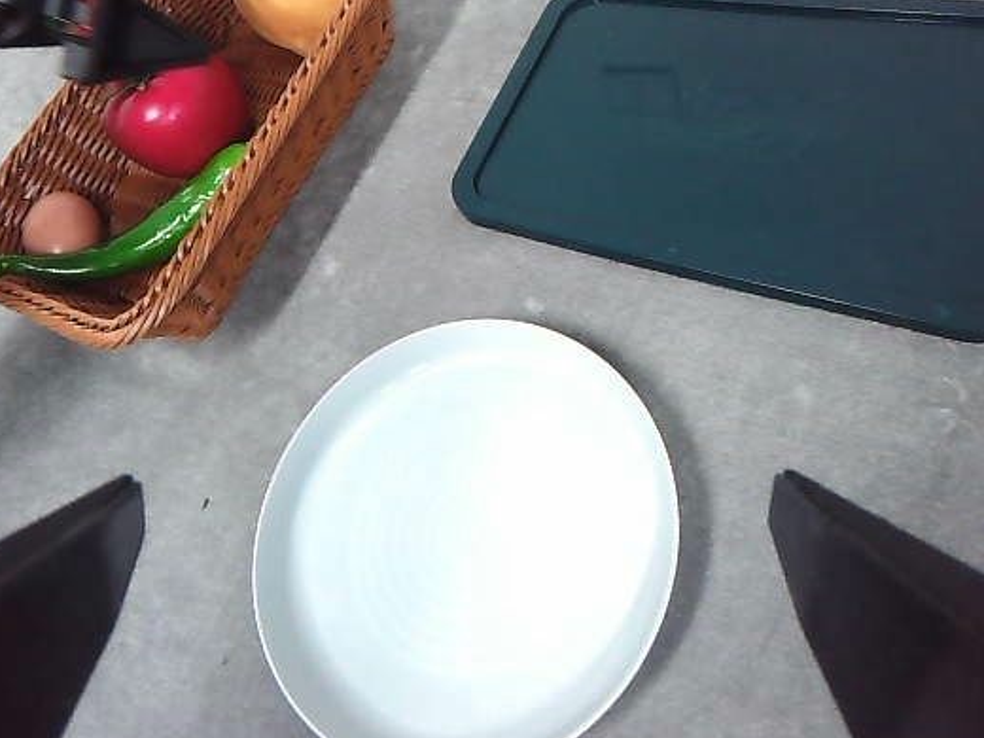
**Question:** If the image were flipped top to bottom before planning, on which side, right or left, would the green pepper near (x=137, y=235) appear?
**Answer:** left

**Question:** Coming at the green pepper near (x=137, y=235) from the side opposite the gripper: is that from the right or left in the image?
**Answer:** left

